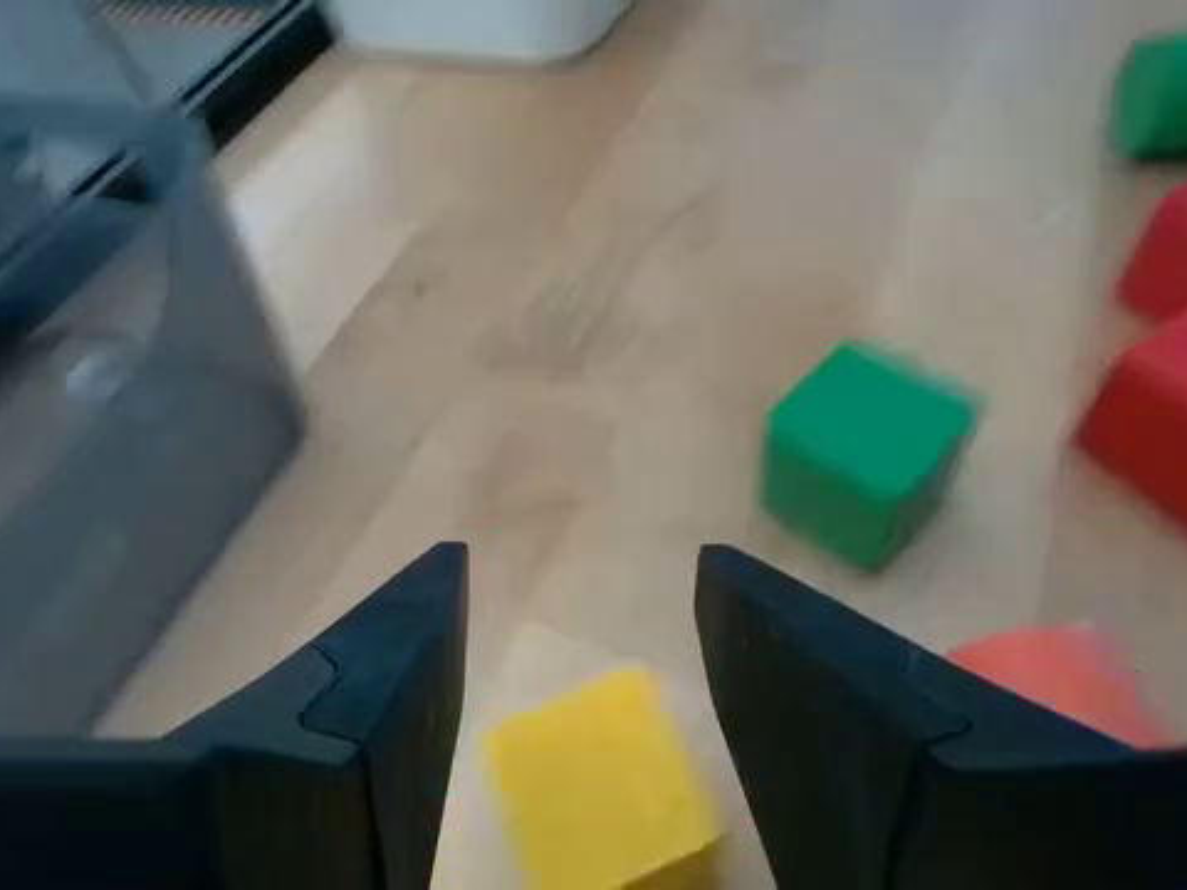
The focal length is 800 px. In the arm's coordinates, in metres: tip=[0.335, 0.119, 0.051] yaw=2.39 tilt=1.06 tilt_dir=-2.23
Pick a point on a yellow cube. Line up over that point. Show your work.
Yellow cube: at (602, 772)
Where the gripper would land: (601, 679)
Gap right in the image ≈ 0.000 m
Gap up in the image ≈ -0.014 m
Image right, in the arm's axes = (cos(yaw), sin(yaw)) = (cos(2.39), sin(2.39)) = (-0.731, 0.683)
Image up, in the arm's axes = (-sin(yaw), cos(yaw)) = (-0.683, -0.731)
Move = gap right · image right + gap up · image up = 0.000 · (-0.731, 0.683) + (-0.014) · (-0.683, -0.731) = (0.010, 0.010) m
New position = tip + move = (0.335, 0.119) + (0.010, 0.010) = (0.345, 0.129) m
Distance to move = √(0.010² + 0.010²) = 0.014 m
Already lined up (within 0.02 m)? 0.014 < 0.02, so yes
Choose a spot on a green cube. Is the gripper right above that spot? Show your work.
Green cube: at (866, 451)
Where the gripper would land: (601, 679)
Gap right in the image ≈ 0.054 m
Gap up in the image ≈ 0.039 m
Image right, in the arm's axes = (cos(yaw), sin(yaw)) = (cos(2.39), sin(2.39)) = (-0.731, 0.683)
Image up, in the arm's axes = (-sin(yaw), cos(yaw)) = (-0.683, -0.731)
Move = gap right · image right + gap up · image up = 0.054 · (-0.731, 0.683) + 0.039 · (-0.683, -0.731) = (-0.066, 0.008) m
New position = tip + move = (0.335, 0.119) + (-0.066, 0.008) = (0.269, 0.127) m
Distance to move = √((-0.066)² + 0.008²) = 0.066 m
Lined up (within 0.02 m)? 0.066 ≥ 0.02, so no
